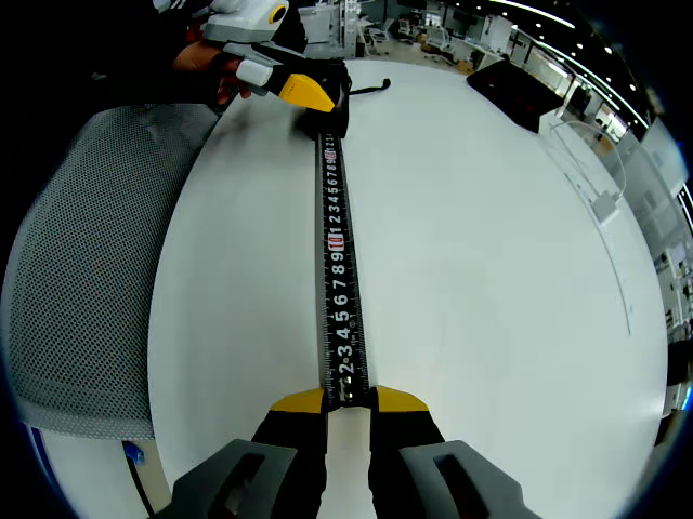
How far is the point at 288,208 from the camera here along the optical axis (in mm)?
171

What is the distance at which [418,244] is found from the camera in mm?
161

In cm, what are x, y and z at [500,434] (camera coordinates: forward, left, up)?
(10.8, -10.9, -11.5)

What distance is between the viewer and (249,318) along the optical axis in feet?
0.456

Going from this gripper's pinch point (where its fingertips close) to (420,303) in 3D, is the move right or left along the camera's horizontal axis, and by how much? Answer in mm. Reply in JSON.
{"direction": "right", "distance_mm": 42}

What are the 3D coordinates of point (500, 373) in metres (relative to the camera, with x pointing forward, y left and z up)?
(0.125, -0.107, -0.070)

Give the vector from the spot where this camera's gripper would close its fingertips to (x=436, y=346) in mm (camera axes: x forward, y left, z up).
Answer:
(9, -52, 16)

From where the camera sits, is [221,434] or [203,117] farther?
[203,117]

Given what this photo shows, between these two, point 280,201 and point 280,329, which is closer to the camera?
point 280,329

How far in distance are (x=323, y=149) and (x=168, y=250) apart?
173 mm

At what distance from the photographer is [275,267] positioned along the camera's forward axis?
0.152 m

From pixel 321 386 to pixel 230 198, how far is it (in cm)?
17.0

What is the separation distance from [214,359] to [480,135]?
367mm

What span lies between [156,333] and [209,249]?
84mm

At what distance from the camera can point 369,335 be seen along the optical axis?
0.137 m

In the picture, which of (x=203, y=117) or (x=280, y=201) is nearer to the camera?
(x=280, y=201)

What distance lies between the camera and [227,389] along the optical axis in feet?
0.395

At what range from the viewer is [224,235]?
163 millimetres

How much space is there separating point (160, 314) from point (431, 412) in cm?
21.0

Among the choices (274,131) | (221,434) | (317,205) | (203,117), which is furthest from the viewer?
(203,117)

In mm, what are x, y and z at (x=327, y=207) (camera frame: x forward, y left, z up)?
(167, 17, 50)

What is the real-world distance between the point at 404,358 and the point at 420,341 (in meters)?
0.015

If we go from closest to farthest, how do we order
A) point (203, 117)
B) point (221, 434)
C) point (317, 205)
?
point (221, 434)
point (317, 205)
point (203, 117)

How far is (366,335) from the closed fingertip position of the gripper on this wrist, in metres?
0.027

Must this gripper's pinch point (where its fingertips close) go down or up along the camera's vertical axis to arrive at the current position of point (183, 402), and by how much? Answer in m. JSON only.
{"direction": "down", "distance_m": 0.030}

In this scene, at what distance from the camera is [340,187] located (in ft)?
0.583

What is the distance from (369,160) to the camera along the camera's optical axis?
0.194m
